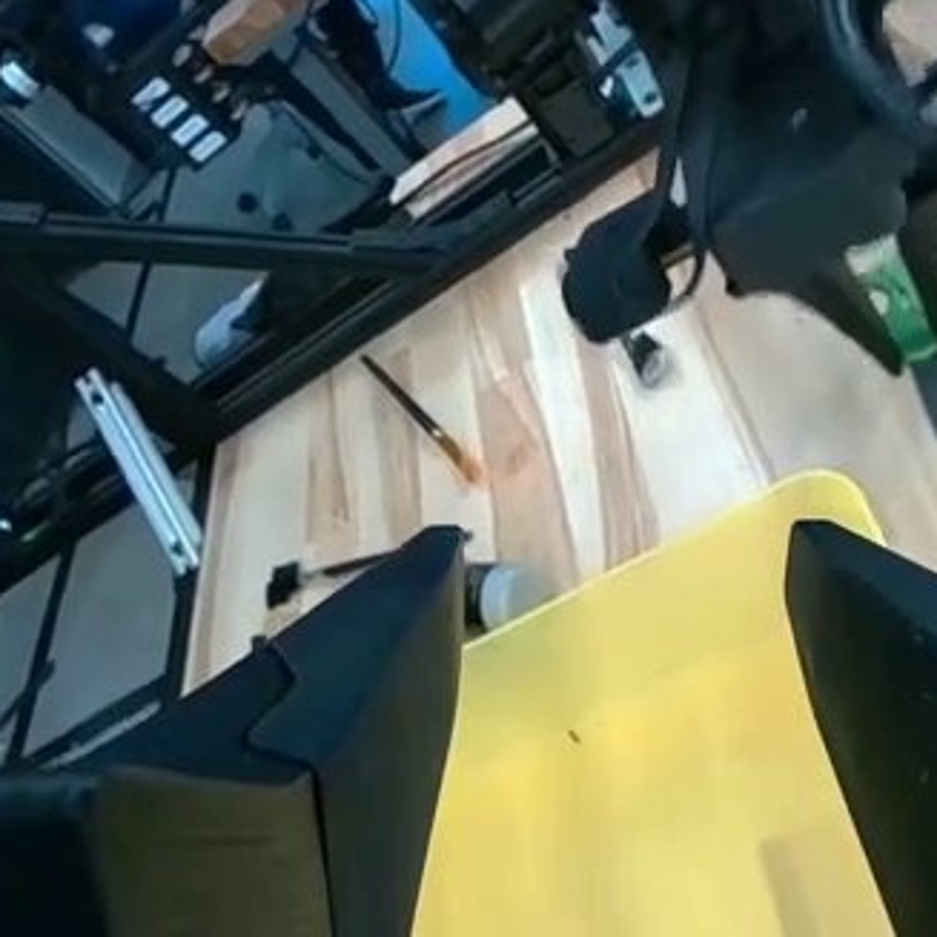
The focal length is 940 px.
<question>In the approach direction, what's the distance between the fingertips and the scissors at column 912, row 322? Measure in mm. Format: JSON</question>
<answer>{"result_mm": 232}</answer>
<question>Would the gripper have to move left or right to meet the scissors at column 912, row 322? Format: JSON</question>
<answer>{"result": "right"}</answer>
